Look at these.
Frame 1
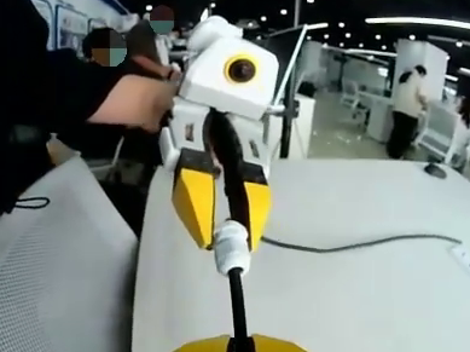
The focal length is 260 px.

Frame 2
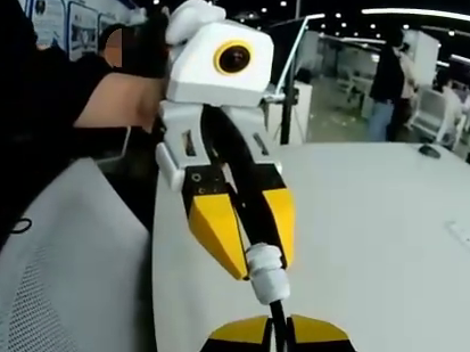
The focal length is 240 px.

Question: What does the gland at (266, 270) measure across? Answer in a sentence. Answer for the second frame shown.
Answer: Measured across, the gland at (266, 270) comes to 1.8 cm.

